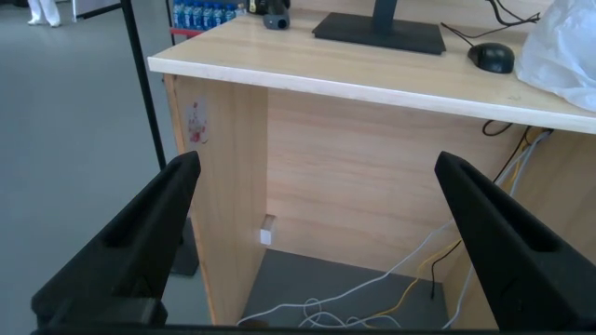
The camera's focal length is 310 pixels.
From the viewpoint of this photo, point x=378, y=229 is 110 cm away.
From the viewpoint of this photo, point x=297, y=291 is 115 cm away.
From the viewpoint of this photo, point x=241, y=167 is 78 cm away.
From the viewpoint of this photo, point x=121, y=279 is 7 cm away.
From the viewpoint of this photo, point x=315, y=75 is 37 cm away.
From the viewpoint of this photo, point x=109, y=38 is 300 cm away.
